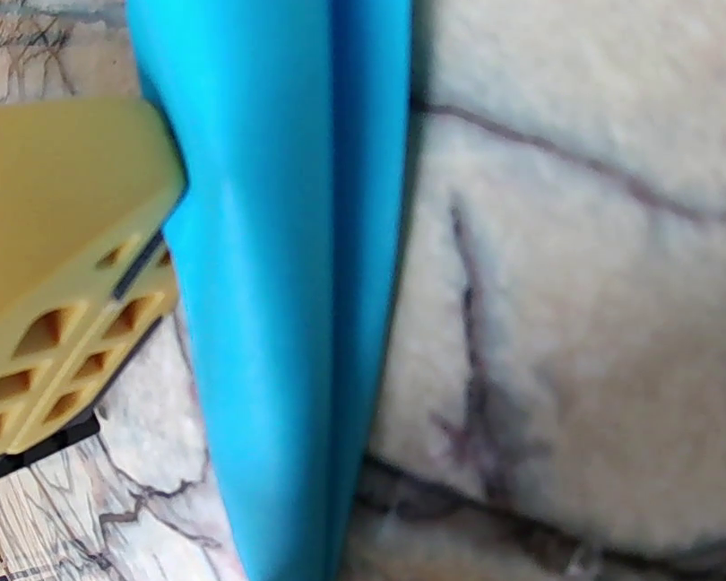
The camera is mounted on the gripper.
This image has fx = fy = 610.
<question>Camera-to-pixel <132, 272> range?
a) 8.1 cm
b) 3.5 cm
c) 5.4 cm
d) 2.3 cm</question>
<answer>a</answer>
<question>Range to pixel <480, 282>?
a) 14.4 cm
b) 22.6 cm
c) 9.2 cm
d) 5.9 cm</question>
<answer>d</answer>
<question>Give me the direct distance from the plane located at <301, 188> to pixel <319, 386>.
a) 0.8 cm
b) 2.3 cm
c) 1.3 cm</question>
<answer>b</answer>
<question>Report the depth value at the plane located at <301, 188>.
a) 17.7 cm
b) 29.6 cm
c) 10.6 cm
d) 6.3 cm</question>
<answer>d</answer>
<question>Straight-line distance, pixel <480, 282> to pixel <208, 222>?
a) 3.3 cm
b) 8.4 cm
c) 5.3 cm
d) 2.1 cm</question>
<answer>a</answer>
<question>Which one is farther, camera-wise: pixel <421, 247> or pixel <175, 287>?
a) pixel <175, 287>
b) pixel <421, 247></question>
<answer>a</answer>
